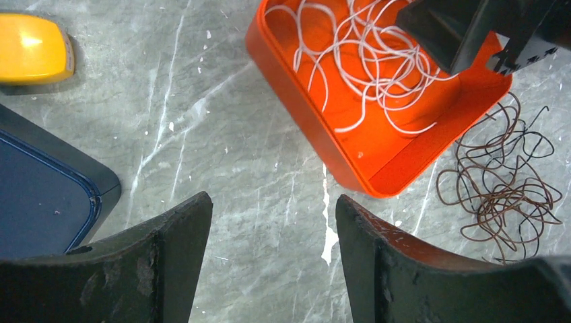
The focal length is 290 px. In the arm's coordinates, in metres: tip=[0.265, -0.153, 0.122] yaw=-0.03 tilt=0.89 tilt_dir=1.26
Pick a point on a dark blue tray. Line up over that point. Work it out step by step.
Dark blue tray: at (60, 188)
Spot straight below the gripper: (237, 176)
Gap right in the image ~ -0.134 m
Gap up in the image ~ -0.007 m
Image right, in the arm's axes = (cos(yaw), sin(yaw)) = (cos(-0.03), sin(-0.03)) = (1.000, -0.030)
Image up, in the arm's axes = (-sin(yaw), cos(yaw)) = (0.030, 1.000)
Move = gap right * image right + gap up * image up = -0.134 * (1.000, -0.030) + (-0.007) * (0.030, 1.000) = (-0.134, -0.003) m
Goal = tip + move = (0.265, -0.153) + (-0.134, -0.003) = (0.131, -0.156) m
Distance to move = sqrt((-0.134)**2 + (-0.003)**2) = 0.134 m
Already lined up (within 0.02 m)? 0.134 >= 0.02, so no
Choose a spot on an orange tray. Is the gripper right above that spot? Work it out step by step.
Orange tray: at (375, 158)
Spot straight below the gripper: (237, 176)
Gap right in the image ~ 0.140 m
Gap up in the image ~ 0.016 m
Image right, in the arm's axes = (cos(yaw), sin(yaw)) = (cos(-0.03), sin(-0.03)) = (1.000, -0.030)
Image up, in the arm's axes = (-sin(yaw), cos(yaw)) = (0.030, 1.000)
Move = gap right * image right + gap up * image up = 0.140 * (1.000, -0.030) + 0.016 * (0.030, 1.000) = (0.140, 0.012) m
Goal = tip + move = (0.265, -0.153) + (0.140, 0.012) = (0.405, -0.141) m
Distance to move = sqrt(0.140**2 + 0.012**2) = 0.141 m
Lined up (within 0.02 m)? 0.141 >= 0.02, so no
